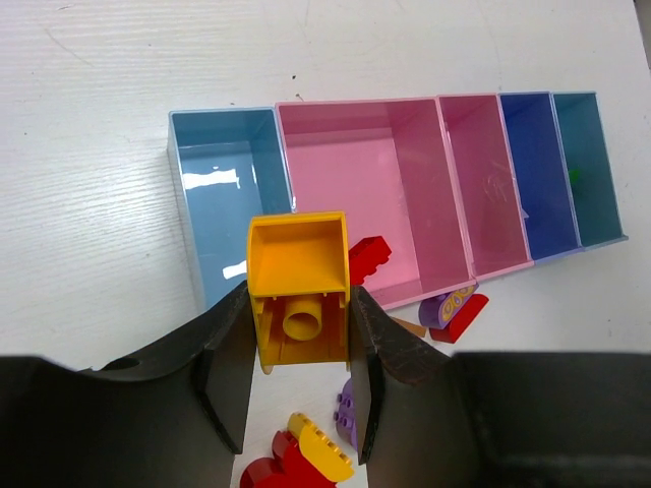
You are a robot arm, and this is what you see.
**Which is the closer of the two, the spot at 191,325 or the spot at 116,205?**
the spot at 191,325

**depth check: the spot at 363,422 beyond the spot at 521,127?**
no

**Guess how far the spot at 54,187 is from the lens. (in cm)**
~29.4 centimeters

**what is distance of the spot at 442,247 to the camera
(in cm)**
~36.9 centimeters

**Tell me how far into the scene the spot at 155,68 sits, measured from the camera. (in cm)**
~32.8 centimeters

